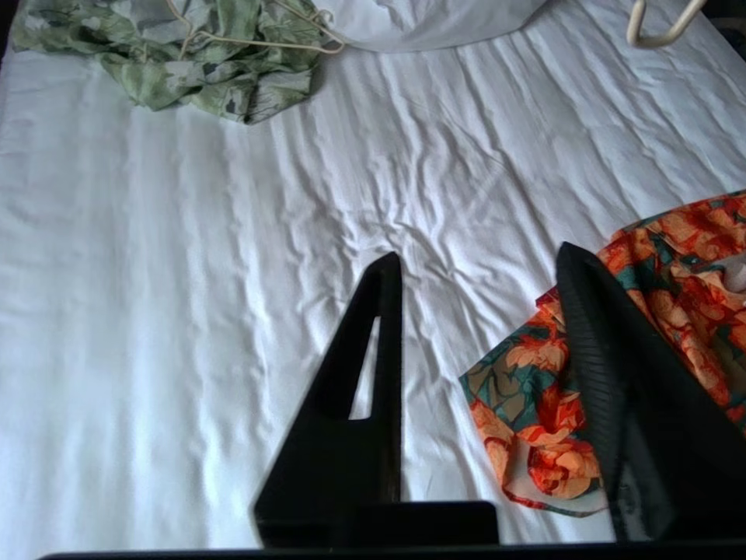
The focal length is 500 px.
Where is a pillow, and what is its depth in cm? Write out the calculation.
Pixel: (391, 26)
Edge pixels: (329, 26), (521, 26)
Size in pixels = 521 - 329 = 192 px
Physical size ≈ 31.2 cm
Depth = focal length × physical size / size in pixels = 500 × 31.2 / 192 = 81.2 cm
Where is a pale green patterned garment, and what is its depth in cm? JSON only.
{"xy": [242, 80], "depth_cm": 72.5}
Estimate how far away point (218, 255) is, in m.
0.604
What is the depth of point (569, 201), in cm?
65.1
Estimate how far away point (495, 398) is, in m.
0.498
